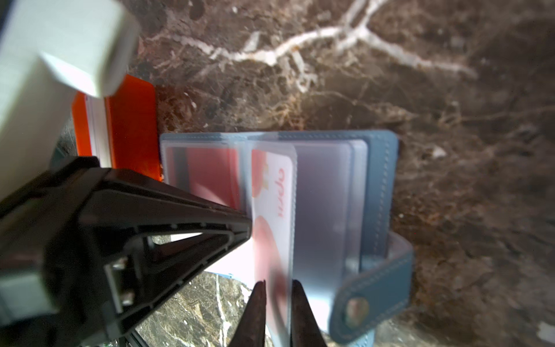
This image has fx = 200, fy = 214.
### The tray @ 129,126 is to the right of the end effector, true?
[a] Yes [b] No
[b]

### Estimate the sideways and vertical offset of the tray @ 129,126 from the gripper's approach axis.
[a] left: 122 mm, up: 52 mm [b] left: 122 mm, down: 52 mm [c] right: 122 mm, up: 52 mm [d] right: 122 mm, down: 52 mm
[a]

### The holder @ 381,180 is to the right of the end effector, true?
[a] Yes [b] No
[a]

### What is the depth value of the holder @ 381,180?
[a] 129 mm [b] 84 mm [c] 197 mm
[b]

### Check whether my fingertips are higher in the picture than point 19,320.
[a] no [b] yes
[b]

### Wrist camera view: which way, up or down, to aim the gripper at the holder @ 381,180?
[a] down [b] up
[b]

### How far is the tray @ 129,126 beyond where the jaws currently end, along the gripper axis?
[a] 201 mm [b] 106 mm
[b]

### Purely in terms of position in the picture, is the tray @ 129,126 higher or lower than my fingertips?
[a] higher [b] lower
[a]

